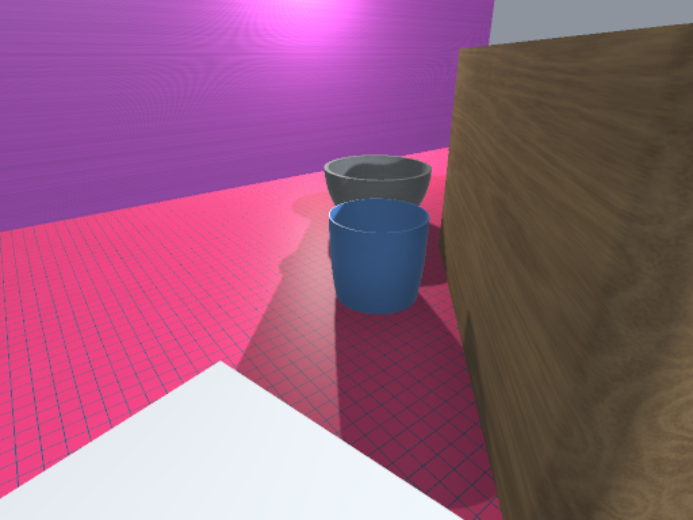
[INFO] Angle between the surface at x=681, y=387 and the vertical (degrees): 0
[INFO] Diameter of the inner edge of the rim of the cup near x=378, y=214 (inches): 3.0
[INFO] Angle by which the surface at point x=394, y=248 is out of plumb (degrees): 1
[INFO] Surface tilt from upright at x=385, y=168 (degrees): 10
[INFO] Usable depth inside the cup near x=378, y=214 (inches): 2.6
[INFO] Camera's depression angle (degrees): 26
